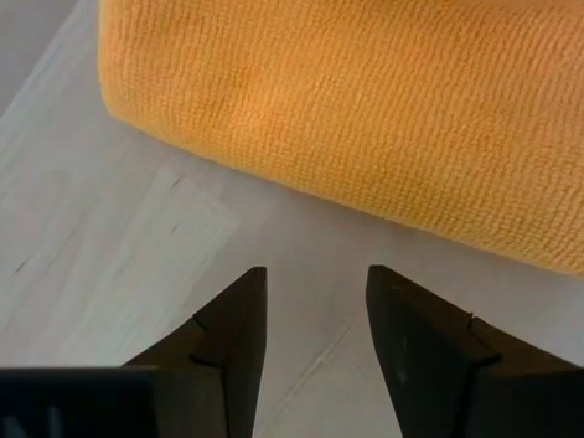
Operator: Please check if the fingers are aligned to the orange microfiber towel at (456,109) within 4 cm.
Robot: No
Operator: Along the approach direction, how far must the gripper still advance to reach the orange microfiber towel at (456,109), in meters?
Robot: The orange microfiber towel at (456,109): 0.012 m.
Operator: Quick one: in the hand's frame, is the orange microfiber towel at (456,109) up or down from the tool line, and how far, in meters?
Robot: Move 0.046 m up.
